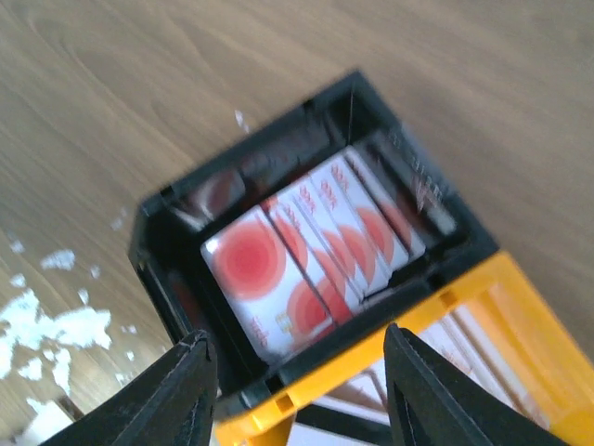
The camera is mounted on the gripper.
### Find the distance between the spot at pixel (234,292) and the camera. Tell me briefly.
Measured from the camera, the spot at pixel (234,292) is 9.7 inches away.

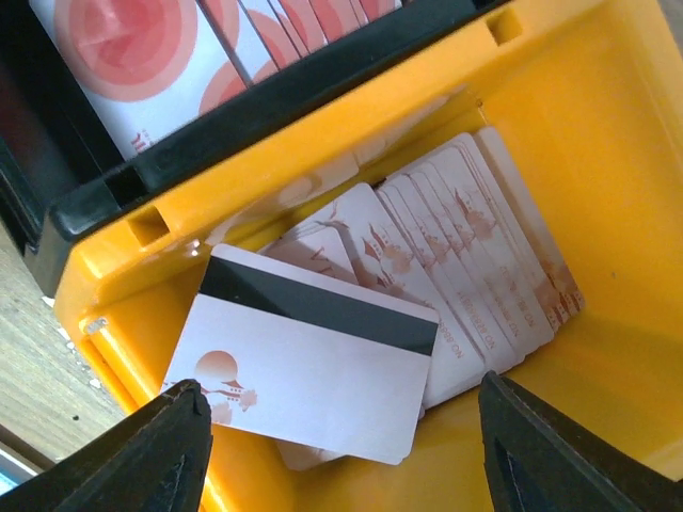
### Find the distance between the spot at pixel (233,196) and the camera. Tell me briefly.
Measured from the camera, the spot at pixel (233,196) is 3.5 inches away.

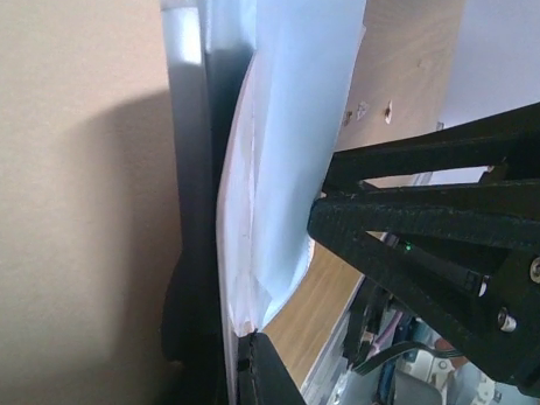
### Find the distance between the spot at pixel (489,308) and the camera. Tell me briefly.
Measured from the camera, the spot at pixel (489,308) is 5.7 inches away.

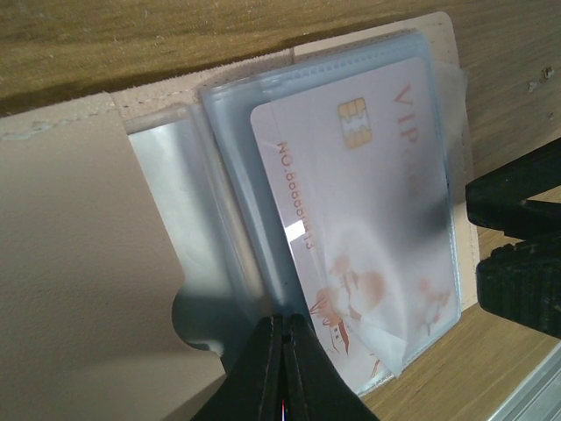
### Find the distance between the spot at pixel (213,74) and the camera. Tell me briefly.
Measured from the camera, the spot at pixel (213,74) is 3.1 inches away.

